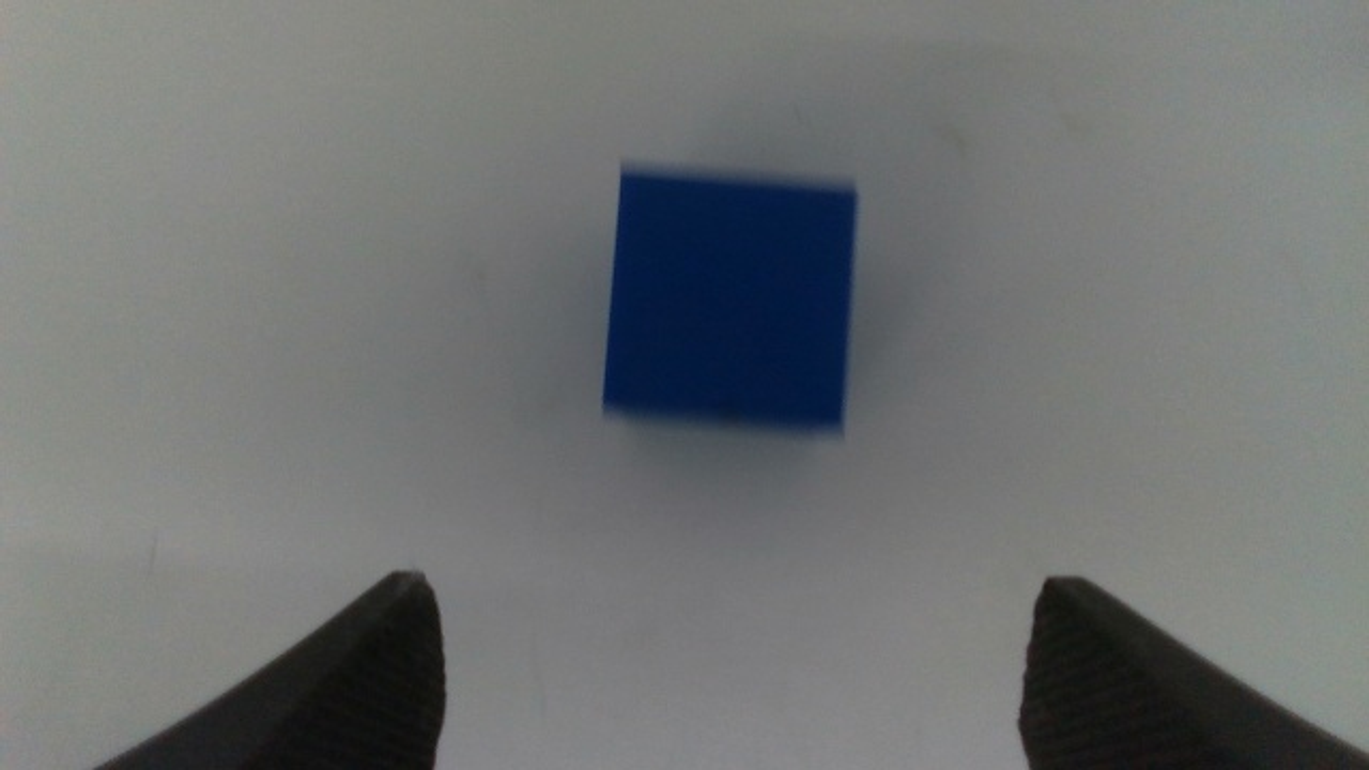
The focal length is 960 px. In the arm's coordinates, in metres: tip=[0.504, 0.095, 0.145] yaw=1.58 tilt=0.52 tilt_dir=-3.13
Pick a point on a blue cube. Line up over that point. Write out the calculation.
Blue cube: pixel (730, 317)
Going straight down, the gripper lands at: (709, 599)
Gap right in the image ≈ 0.004 m
Gap up in the image ≈ 0.059 m
Image right, in the arm's axes = (cos(yaw), sin(yaw)) = (cos(1.58), sin(1.58)) = (-0.009, 1.000)
Image up, in the arm's axes = (-sin(yaw), cos(yaw)) = (-1.000, -0.009)
Move = gap right * image right + gap up * image up = 0.004 * (-0.009, 1.000) + 0.059 * (-1.000, -0.009) = (-0.059, 0.003) m
New position = tip + move = (0.504, 0.095) + (-0.059, 0.003) = (0.445, 0.098) m
Distance to move = sqrt((-0.059)^2 + 0.003^2) = 0.059 m
Lined up before the move (within 0.02 m)? 0.059 >= 0.02, so no
